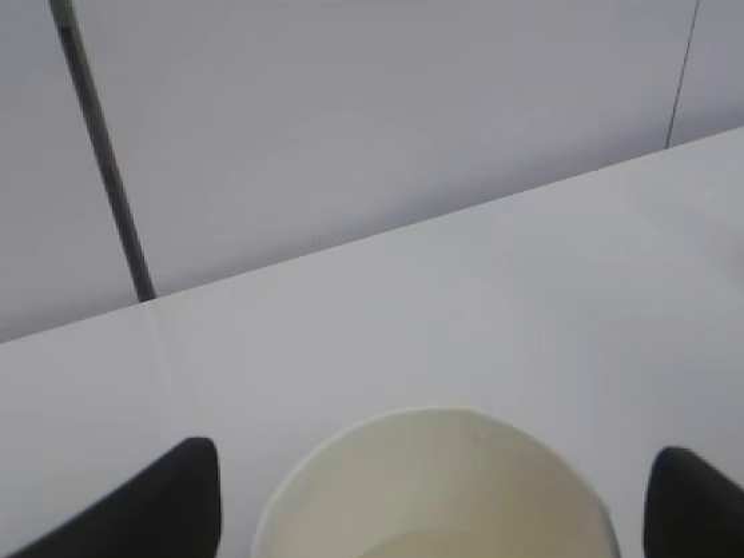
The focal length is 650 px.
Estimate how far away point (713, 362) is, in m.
0.298
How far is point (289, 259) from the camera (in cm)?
36.7
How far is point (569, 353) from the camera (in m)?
0.302
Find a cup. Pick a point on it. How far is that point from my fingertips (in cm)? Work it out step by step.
Where the fingertips would meet: at (440, 471), depth ≈ 12.0 cm
Cup: at (436, 533), depth ≈ 17.3 cm
Ahead = object depth - fingertip depth = 17.3 - 12.0 = 5.3 cm
Right of the fingertips ≈ 0.0 cm
Down from the fingertips ≈ 3.0 cm
Distance = √(ahead² + right² + down²) = √(5.3² + 0.0² + 3.0²) = 6.1 cm
